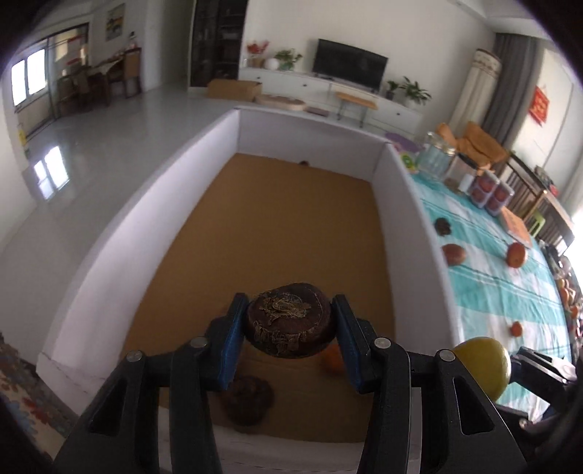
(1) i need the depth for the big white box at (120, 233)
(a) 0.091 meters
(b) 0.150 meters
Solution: b
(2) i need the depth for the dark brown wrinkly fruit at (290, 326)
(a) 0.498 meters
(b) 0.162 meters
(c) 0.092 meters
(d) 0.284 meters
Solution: c
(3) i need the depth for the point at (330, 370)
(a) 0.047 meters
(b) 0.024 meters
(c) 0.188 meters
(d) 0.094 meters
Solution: c
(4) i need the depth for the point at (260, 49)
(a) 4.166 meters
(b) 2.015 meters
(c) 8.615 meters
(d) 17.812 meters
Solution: b
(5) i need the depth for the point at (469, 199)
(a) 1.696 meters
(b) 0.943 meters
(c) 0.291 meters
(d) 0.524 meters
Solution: d
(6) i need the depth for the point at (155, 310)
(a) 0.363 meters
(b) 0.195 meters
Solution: b
